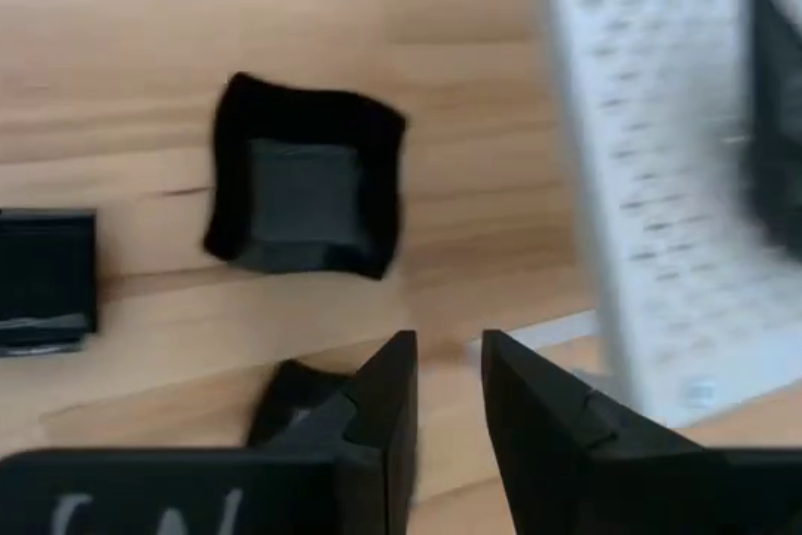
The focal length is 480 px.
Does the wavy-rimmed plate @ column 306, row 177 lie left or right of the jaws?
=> left
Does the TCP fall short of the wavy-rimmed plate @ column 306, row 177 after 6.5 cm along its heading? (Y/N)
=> Y
